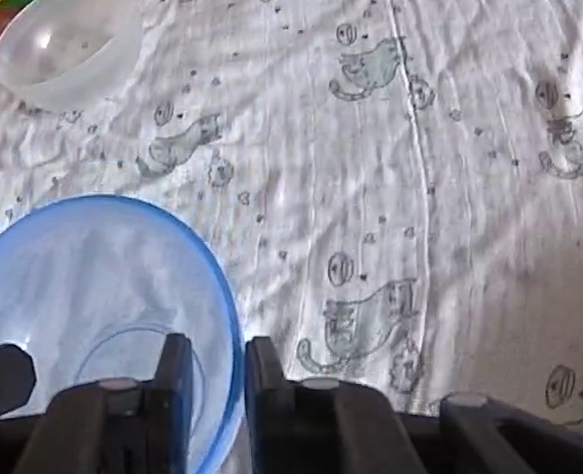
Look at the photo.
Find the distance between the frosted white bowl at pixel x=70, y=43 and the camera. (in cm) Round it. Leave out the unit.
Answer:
39
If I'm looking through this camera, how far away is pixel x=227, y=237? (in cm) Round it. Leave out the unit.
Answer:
30
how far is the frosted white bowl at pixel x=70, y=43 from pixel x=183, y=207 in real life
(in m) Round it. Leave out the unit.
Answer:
0.16
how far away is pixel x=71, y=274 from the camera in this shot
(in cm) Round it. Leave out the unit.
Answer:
18
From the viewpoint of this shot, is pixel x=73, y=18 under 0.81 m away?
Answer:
Yes
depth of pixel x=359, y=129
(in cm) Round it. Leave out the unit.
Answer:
31
